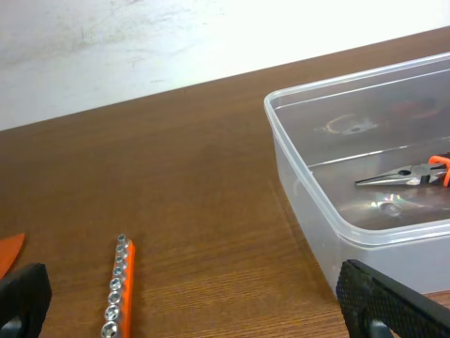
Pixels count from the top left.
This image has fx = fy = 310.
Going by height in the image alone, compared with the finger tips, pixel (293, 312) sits lower.
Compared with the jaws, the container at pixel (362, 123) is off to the right.
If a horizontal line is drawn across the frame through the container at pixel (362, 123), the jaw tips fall below it.
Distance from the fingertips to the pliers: 311 millimeters.
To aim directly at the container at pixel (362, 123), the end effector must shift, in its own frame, down.
